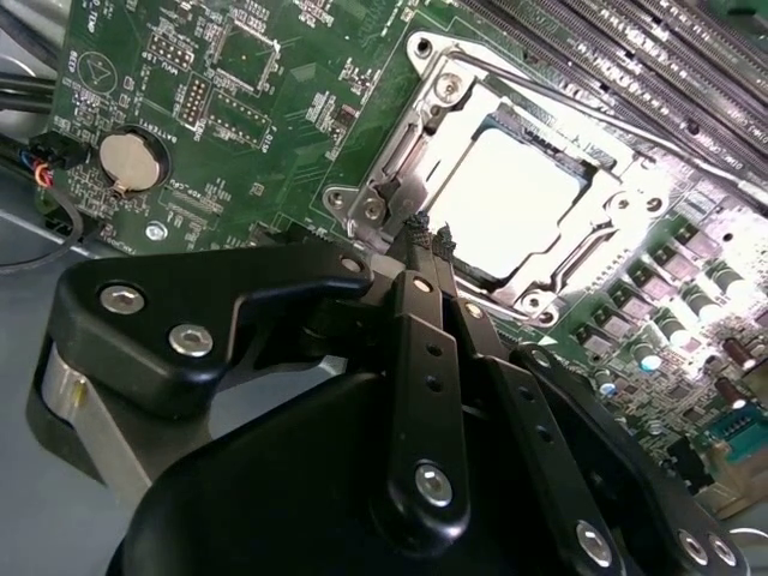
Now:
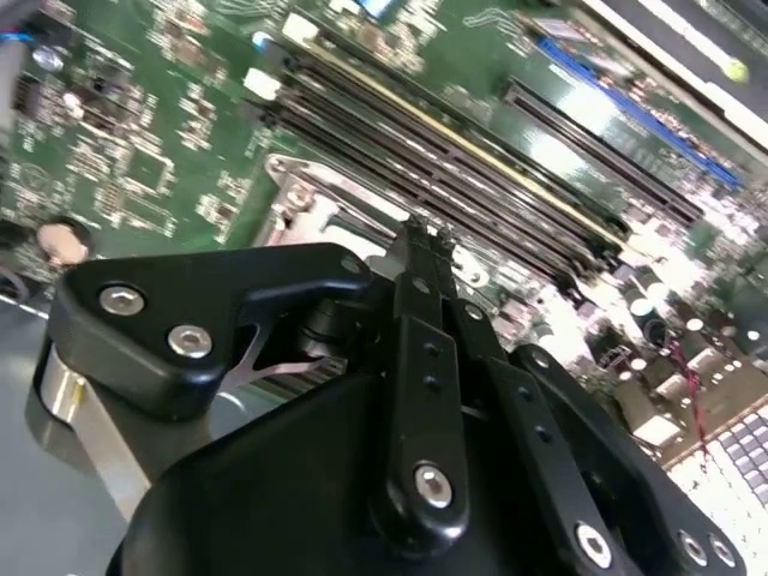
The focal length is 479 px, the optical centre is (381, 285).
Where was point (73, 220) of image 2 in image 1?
[144, 130]
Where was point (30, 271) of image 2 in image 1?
[84, 204]
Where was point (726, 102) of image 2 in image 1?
out of view
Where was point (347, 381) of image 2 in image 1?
on the gripper
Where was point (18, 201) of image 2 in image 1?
[75, 106]
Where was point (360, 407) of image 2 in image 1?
on the gripper
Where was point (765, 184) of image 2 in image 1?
out of view
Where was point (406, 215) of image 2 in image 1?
[582, 117]
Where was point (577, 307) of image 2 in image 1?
out of view
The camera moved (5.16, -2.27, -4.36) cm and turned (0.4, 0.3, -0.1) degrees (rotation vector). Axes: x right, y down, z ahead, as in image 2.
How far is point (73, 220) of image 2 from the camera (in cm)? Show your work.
Same point in image 1: (144, 130)
Lens distortion: small
With the camera's turn undone = (144, 130) rotated by (-0.4, -0.3, 0.1) degrees = (142, 133)
Disparity in y = 133 - 220 = -87 px
Pixels from centre = 133 - 285 = -152 px
Depth = (focal length * move down - pixels from centre * move ahead) / disparity = (479 * (-2.27) - (-152) * (-4.36)) / (-87) = (-1087.33 - 662.72) / (-87) = -1750.05 / (-87) = 20.1 cm
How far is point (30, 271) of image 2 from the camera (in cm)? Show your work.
Same point in image 1: (84, 204)
Lens distortion: small
With the camera's turn undone = (84, 204) rotated by (-0.4, -0.3, 0.1) degrees = (81, 207)
Disparity in y = 207 - 271 = -64 px
Pixels from centre = 207 - 285 = -78 px
Depth = (focal length * move down - pixels from centre * move ahead) / disparity = (479 * (-2.27) - (-78) * (-4.36)) / (-64) = (-1087.33 - 340.08) / (-64) = -1427.41 / (-64) = 22.3 cm
